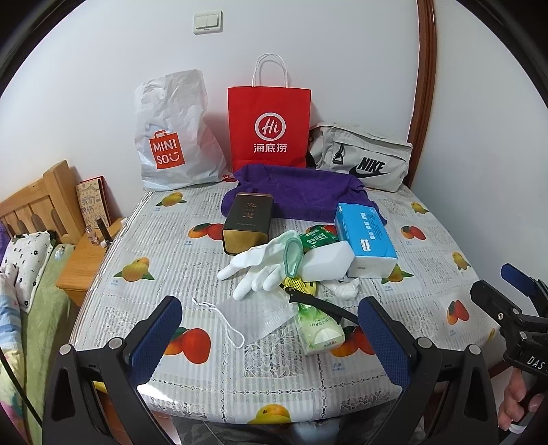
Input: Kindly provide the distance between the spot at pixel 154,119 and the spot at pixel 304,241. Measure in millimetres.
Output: 444 millimetres
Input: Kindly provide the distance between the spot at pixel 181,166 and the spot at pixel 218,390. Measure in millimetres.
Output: 498 millimetres
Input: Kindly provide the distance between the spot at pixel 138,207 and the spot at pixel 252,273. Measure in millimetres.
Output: 404 millimetres
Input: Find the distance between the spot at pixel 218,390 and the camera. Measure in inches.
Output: 8 inches
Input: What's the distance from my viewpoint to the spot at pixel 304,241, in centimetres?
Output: 38 centimetres
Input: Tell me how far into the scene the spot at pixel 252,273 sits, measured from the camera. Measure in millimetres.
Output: 308 millimetres
